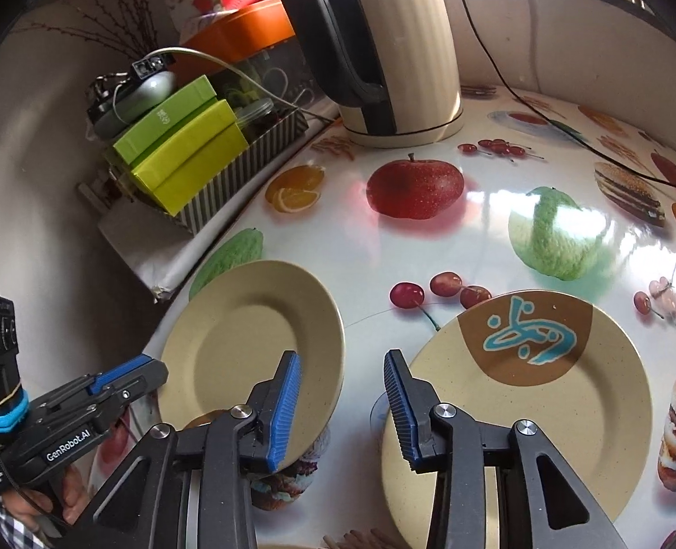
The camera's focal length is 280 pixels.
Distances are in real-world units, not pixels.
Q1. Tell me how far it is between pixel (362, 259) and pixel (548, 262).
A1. 128 mm

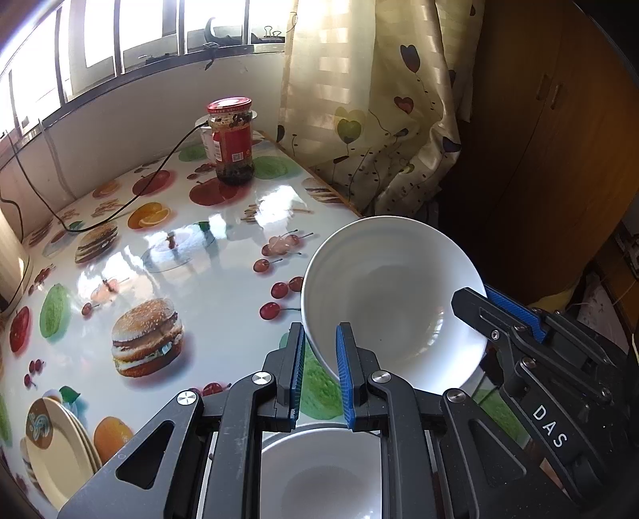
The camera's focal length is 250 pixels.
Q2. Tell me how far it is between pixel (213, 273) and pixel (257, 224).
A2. 91 mm

